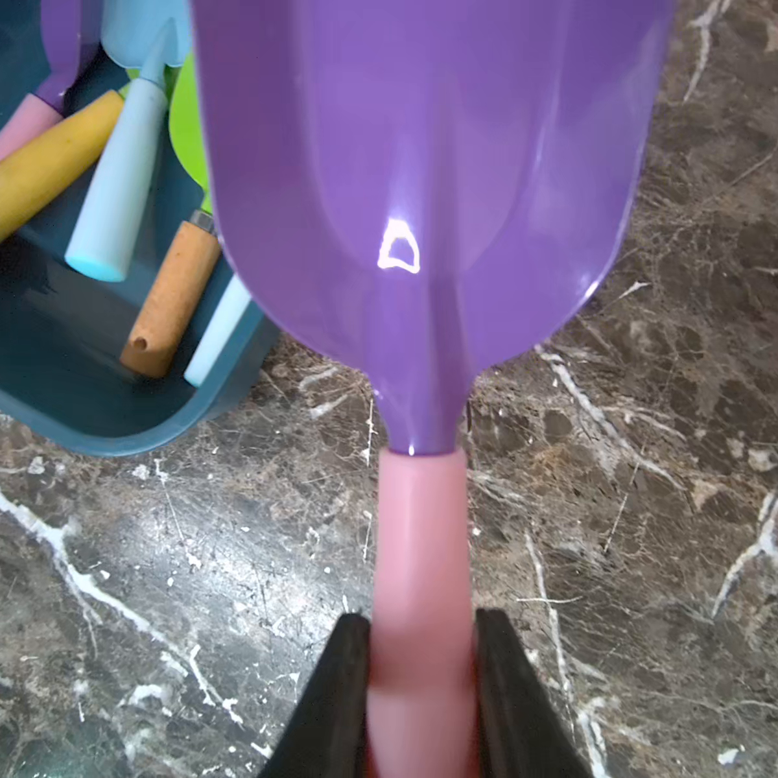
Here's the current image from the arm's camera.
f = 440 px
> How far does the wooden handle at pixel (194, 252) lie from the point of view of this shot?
approximately 9.1 in
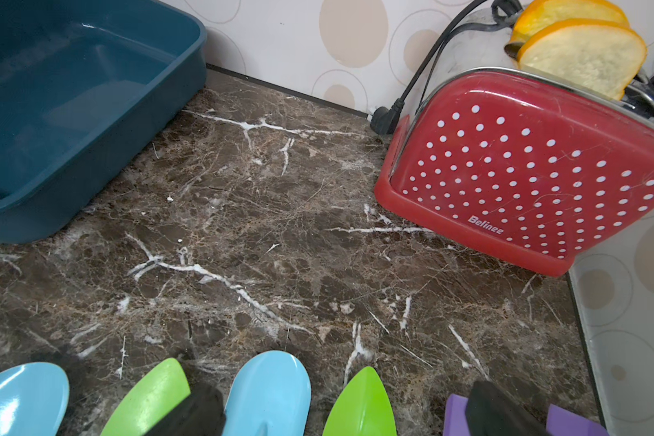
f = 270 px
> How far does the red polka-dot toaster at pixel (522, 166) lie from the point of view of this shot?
approximately 10.5 in
